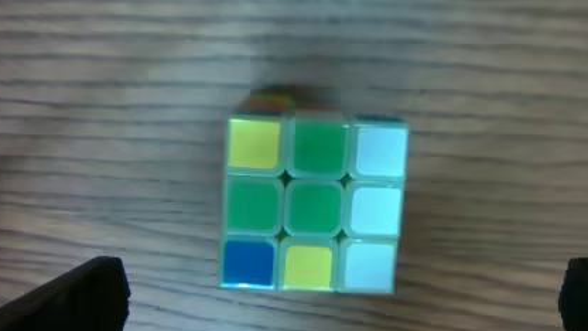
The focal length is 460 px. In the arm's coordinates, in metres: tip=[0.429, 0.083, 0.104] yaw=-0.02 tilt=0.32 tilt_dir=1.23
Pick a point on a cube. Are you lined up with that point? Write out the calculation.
Cube: at (366, 265)
Spot straight below the gripper: (320, 206)
Error right in the picture ≈ 0.015 m
Error up in the picture ≈ -0.021 m
Picture right, in the arm's axes = (cos(yaw), sin(yaw)) = (cos(-0.02), sin(-0.02)) = (1.000, -0.020)
Picture up, in the arm's axes = (-sin(yaw), cos(yaw)) = (0.020, 1.000)
Move = error right * picture right + error up * picture up = 0.015 * (1.000, -0.020) + (-0.021) * (0.020, 1.000) = (0.015, -0.021) m
Goal = tip + move = (0.429, 0.083) + (0.015, -0.021) = (0.444, 0.062) m
Distance to move = sqrt(0.015^2 + (-0.021)^2) = 0.026 m
Lined up (within 0.02 m)? 0.026 >= 0.02, so no
